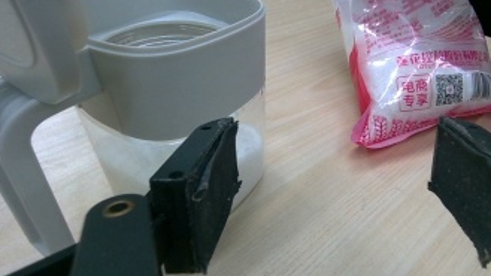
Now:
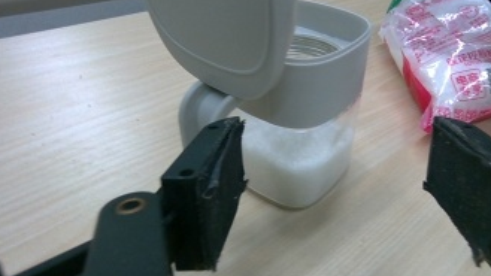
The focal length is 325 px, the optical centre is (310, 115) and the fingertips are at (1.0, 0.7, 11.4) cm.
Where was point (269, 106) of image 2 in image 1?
[115, 112]
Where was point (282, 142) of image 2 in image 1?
[145, 157]
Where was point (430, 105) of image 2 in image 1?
[368, 110]
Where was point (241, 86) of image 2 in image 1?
[34, 83]
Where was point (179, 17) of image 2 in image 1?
out of view
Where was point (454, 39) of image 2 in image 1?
[411, 32]
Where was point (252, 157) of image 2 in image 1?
[120, 176]
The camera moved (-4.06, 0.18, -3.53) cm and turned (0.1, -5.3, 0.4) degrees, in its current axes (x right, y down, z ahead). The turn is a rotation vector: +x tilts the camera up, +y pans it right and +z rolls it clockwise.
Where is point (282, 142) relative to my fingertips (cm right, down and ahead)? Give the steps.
In image 1: (145, 157)
Lens distortion: small
With the camera's turn undone = (145, 157) rotated by (-0.1, 5.3, -0.4) degrees = (181, 157)
Disparity in x = 181 - 282 = -101 px
Pixels from centre = 181 - 310 = -129 px
Depth = (focal length * move right - pixels from centre * move ahead) / disparity = (325 * (-4.06) - (-129) * (-3.53)) / (-101) = (-1319.5 - 455.37) / (-101) = -1774.87 / (-101) = 17.6 cm
Right of the camera = (x - centre x) * depth / focal length = (282 - 310) * 17.6 / 325 = -1.5 cm
Down from the camera = (y - centre y) * depth / focal length = (142 - 115) * 17.6 / 325 = 1.5 cm
Offset = (right, down, depth) - fingertips = (-1.5, 1.5, 17.6) - (1.0, 0.7, 11.4) = (-2.5, 0.8, 6.2) cm
Would closing now pinch that exact spot? no
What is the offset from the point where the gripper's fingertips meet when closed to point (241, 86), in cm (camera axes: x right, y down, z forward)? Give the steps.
In image 1: (34, 83)
Lens distortion: small
With the camera's turn undone = (34, 83) rotated by (-0.1, 5.3, -0.4) degrees = (82, 87)
Disparity in x = 82 - 241 = -159 px
Pixels from centre = 82 - 310 = -228 px
Depth = (focal length * move right - pixels from centre * move ahead) / disparity = (325 * (-4.06) - (-228) * (-3.53)) / (-159) = (-1319.5 - 804.84) / (-159) = -2124.34 / (-159) = 13.4 cm
Right of the camera = (x - centre x) * depth / focal length = (241 - 310) * 13.4 / 325 = -2.8 cm
Down from the camera = (y - centre y) * depth / focal length = (86 - 115) * 13.4 / 325 = -1.2 cm
Offset = (right, down, depth) - fingertips = (-2.8, -1.2, 13.4) - (1.0, 0.7, 11.4) = (-3.8, -1.9, 2.0) cm
Would closing now pinch that exact spot? no
